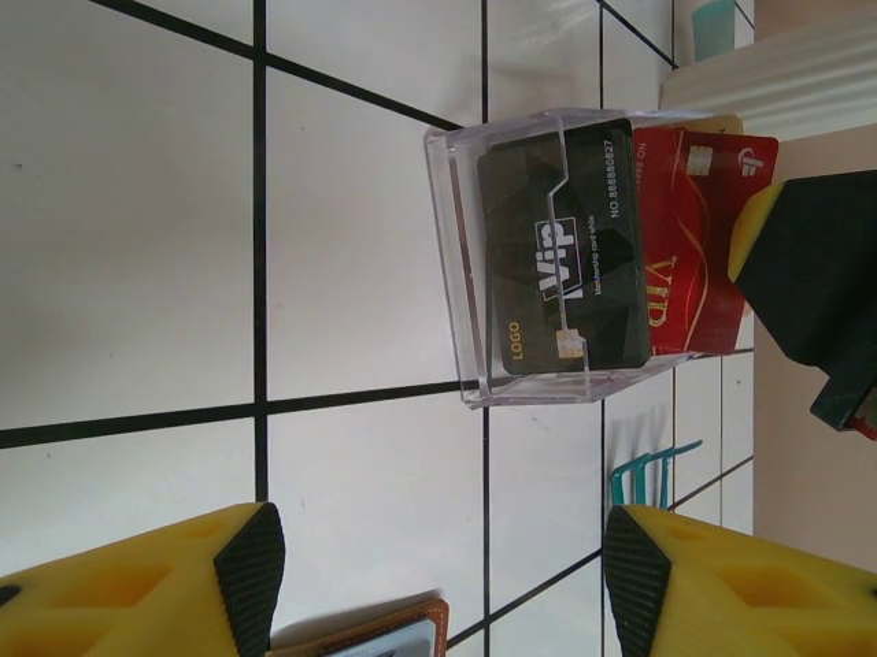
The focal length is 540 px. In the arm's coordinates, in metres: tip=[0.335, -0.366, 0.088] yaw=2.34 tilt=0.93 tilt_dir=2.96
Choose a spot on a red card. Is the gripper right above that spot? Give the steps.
Red card: pixel (699, 178)
Going straight down, the gripper lands at: (231, 462)
Error right in the picture ≈ 0.143 m
Error up in the picture ≈ 0.094 m
Picture right, in the arm's axes = (cos(yaw), sin(yaw)) = (cos(2.34), sin(2.34)) = (-0.696, 0.718)
Picture up, in the arm's axes = (-sin(yaw), cos(yaw)) = (-0.718, -0.696)
Move = error right × picture right + error up × picture up = 0.143 × (-0.696, 0.718) + 0.094 × (-0.718, -0.696) = (-0.167, 0.037) m
New position = tip + move = (0.335, -0.366) + (-0.167, 0.037) = (0.168, -0.329) m
Length of the move = √((-0.167)² + 0.037²) = 0.171 m
Lined up (within 0.02 m)? 0.171 ≥ 0.02, so no
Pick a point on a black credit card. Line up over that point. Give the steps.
Black credit card: pixel (589, 249)
Going straight down, the gripper lands at: (231, 462)
Error right in the picture ≈ 0.113 m
Error up in the picture ≈ 0.066 m
Picture right, in the arm's axes = (cos(yaw), sin(yaw)) = (cos(2.34), sin(2.34)) = (-0.696, 0.718)
Picture up, in the arm's axes = (-sin(yaw), cos(yaw)) = (-0.718, -0.696)
Move = error right × picture right + error up × picture up = 0.113 × (-0.696, 0.718) + 0.066 × (-0.718, -0.696) = (-0.126, 0.035) m
New position = tip + move = (0.335, -0.366) + (-0.126, 0.035) = (0.209, -0.331) m
Length of the move = √((-0.126)² + 0.035²) = 0.131 m
Lined up before moving (within 0.02 m)? 0.131 ≥ 0.02, so no
